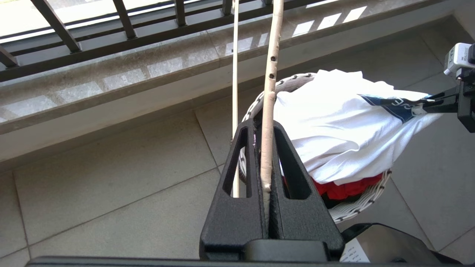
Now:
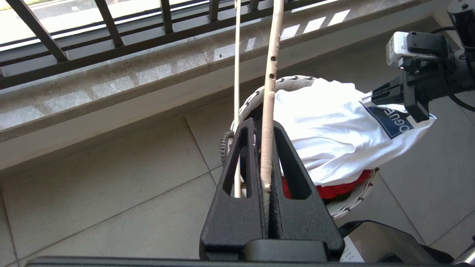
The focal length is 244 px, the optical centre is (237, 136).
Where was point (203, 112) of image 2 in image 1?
[213, 107]
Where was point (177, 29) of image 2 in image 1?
[190, 22]
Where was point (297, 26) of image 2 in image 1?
[312, 22]
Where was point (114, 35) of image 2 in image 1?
[126, 27]
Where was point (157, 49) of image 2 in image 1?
[169, 42]
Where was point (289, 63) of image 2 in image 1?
[301, 60]
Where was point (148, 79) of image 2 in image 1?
[159, 72]
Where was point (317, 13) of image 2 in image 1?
[333, 9]
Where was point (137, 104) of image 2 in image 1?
[147, 96]
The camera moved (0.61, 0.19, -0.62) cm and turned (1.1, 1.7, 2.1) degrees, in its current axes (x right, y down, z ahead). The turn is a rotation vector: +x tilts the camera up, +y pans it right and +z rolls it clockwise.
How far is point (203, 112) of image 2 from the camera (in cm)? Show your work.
In image 1: (213, 107)
Lens distortion: small
Without the rotation = (213, 107) rotated by (-1.1, -1.7, -2.1) degrees = (205, 113)
Shift in x = 205 - 203 = 2 px, too small to triangulate
Estimated depth ≈ 92.6 cm
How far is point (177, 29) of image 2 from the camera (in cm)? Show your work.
In image 1: (190, 22)
Lens distortion: small
Without the rotation = (190, 22) rotated by (-1.1, -1.7, -2.1) degrees = (179, 29)
Shift in x = 179 - 177 = 2 px, too small to triangulate
Estimated depth ≈ 62.9 cm
